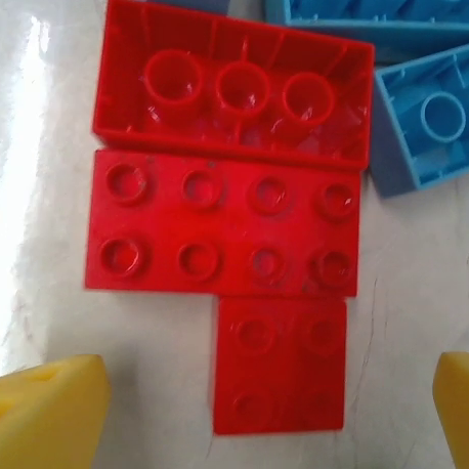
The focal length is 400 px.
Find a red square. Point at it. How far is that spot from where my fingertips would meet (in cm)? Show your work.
Where the fingertips would meet: at (270, 376), depth ~ 9.3 cm
Red square: at (280, 366), depth ~ 9.3 cm
Forward = object depth - fingertip depth = 9.3 - 9.3 = 0.0 cm
Right of the fingertips ~ 0.2 cm
Down from the fingertips ~ -0.2 cm
Distance = sqrt(forward**2 + right**2 + down**2) = sqrt(0.0**2 + 0.2**2 + (-0.2)**2) = 0.3 cm
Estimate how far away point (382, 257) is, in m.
0.121
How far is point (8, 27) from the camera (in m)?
0.104
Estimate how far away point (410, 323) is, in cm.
12.1
